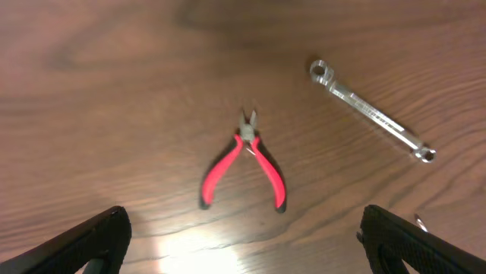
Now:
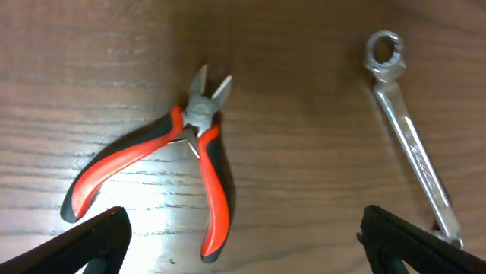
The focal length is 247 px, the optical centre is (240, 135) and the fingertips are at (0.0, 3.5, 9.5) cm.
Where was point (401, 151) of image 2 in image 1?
[361, 113]
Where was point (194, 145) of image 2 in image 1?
[250, 149]
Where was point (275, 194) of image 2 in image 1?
[302, 162]
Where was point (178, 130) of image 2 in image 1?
[241, 144]
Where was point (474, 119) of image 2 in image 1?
[393, 80]
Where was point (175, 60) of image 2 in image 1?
[227, 114]
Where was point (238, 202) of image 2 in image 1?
[284, 175]
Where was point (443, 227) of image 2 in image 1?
[412, 146]
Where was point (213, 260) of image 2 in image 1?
[284, 211]
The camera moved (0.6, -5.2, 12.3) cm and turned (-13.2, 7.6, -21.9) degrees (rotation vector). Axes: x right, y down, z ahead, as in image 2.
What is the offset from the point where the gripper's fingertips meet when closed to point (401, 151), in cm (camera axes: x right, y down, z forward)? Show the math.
Same point in image 1: (361, 113)
Lens distortion: small
Without the rotation = (361, 113) rotated by (13.2, -7.6, 21.9) degrees = (336, 98)
Disparity in x = 336 - 401 = -65 px
Pixels from centre = 336 - 240 = 96 px
Depth = (focal length * move right - pixels from centre * move ahead) / disparity = (247 * 0.6 - 96 * 12.3) / (-65) = (148.2 - 1180.8) / (-65) = -1032.6 / (-65) = 15.9 cm
Right of the camera = (x - centre x) * depth / focal length = (401 - 240) * 15.9 / 247 = 10.4 cm
Down from the camera = (y - centre y) * depth / focal length = (151 - 135) * 15.9 / 247 = 1.0 cm
From the fingertips = (right, down, depth) - fingertips = (10.4, 1.0, 15.9) - (0.0, 3.5, 9.5) = (10.4, -2.5, 6.4) cm
Between the fingers? no
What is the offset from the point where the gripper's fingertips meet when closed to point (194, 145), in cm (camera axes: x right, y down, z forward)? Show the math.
Same point in image 1: (250, 149)
Lens distortion: small
Without the rotation = (250, 149) rotated by (13.2, -7.6, 21.9) degrees = (223, 89)
Disparity in y = 89 - 145 = -56 px
Pixels from centre = 89 - 135 = -46 px
Depth = (focal length * move down - pixels from centre * move ahead) / disparity = (247 * (-5.2) - (-46) * 12.3) / (-56) = (-1284.4 - (-565.8)) / (-56) = -718.6 / (-56) = 12.8 cm
Right of the camera = (x - centre x) * depth / focal length = (194 - 240) * 12.8 / 247 = -2.4 cm
Down from the camera = (y - centre y) * depth / focal length = (145 - 135) * 12.8 / 247 = 0.5 cm
From the fingertips = (right, down, depth) - fingertips = (-2.4, 0.5, 12.8) - (0.0, 3.5, 9.5) = (-2.4, -3.0, 3.3) cm
Between the fingers? no
